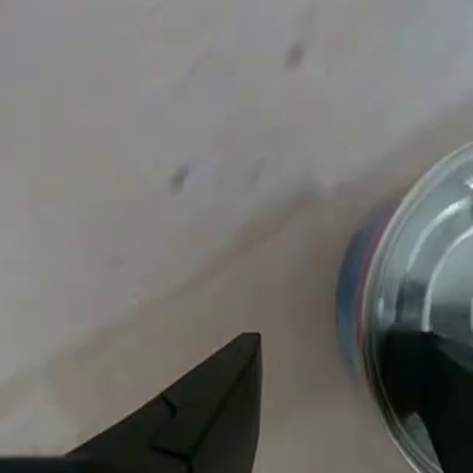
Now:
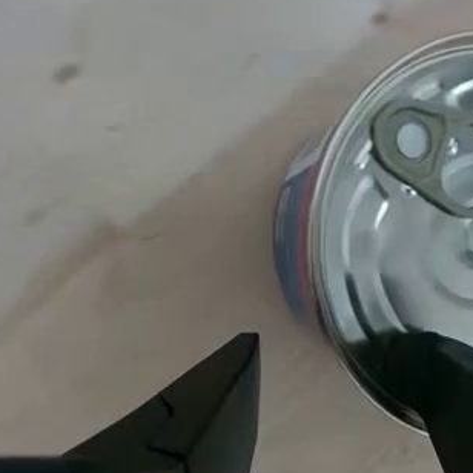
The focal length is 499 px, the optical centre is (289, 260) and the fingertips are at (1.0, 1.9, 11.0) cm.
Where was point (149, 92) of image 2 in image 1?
[360, 74]
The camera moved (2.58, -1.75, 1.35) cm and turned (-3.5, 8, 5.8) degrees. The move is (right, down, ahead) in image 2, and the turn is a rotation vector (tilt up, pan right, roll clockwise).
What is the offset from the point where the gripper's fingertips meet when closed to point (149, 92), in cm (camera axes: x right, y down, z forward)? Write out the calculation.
In image 1: (360, 74)
Lens distortion: small
With the camera's turn undone = (360, 74) rotated by (3.5, -8, -5.8) degrees = (270, 37)
Disparity in x = 270 - 149 = 121 px
Pixels from centre = 270 - 289 = -19 px
Depth = (focal length × move right - pixels from centre × move ahead) / disparity = (499 × 2.58 - (-19) × 1.35) / 121 = (1287.42 - (-25.65)) / 121 = 1313.07 / 121 = 10.9 cm
Right of the camera = (x - centre x) × depth / focal length = (149 - 289) × 10.9 / 499 = -3.1 cm
Down from the camera = (y - centre y) × depth / focal length = (92 - 260) × 10.9 / 499 = -3.7 cm
Offset = (right, down, depth) - fingertips = (-3.1, -3.7, 10.9) - (1.0, 1.9, 11.0) = (-4.1, -5.6, -0.1) cm
Would the fingertips close on that exact spot? no
